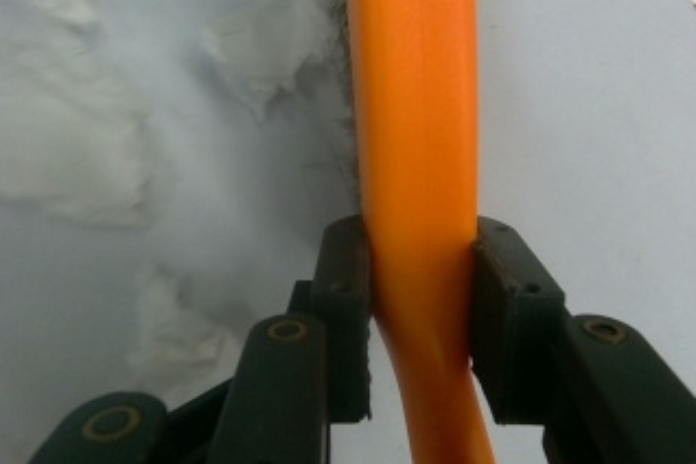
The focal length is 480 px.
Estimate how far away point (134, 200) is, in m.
0.137
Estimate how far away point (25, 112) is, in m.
0.127
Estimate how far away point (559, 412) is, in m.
0.073
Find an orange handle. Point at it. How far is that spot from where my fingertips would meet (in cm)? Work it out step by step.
Where the fingertips would meet: pixel (411, 257), depth ~ 11.2 cm
Orange handle: pixel (410, 5), depth ~ 8.1 cm
Ahead = object depth - fingertip depth = 8.1 - 11.2 = -3.1 cm
Right of the fingertips ~ -0.3 cm
Down from the fingertips ~ -4.5 cm
Straight-line distance = sqrt(ahead**2 + right**2 + down**2) = sqrt((-3.1)**2 + (-0.3)**2 + (-4.5)**2) = 5.5 cm
